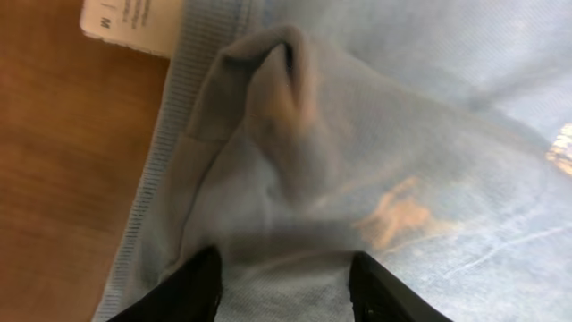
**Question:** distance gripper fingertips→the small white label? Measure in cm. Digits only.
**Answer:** 8.3

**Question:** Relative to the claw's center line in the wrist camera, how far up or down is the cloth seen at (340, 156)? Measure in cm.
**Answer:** up: 3.4

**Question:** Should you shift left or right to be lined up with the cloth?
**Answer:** right

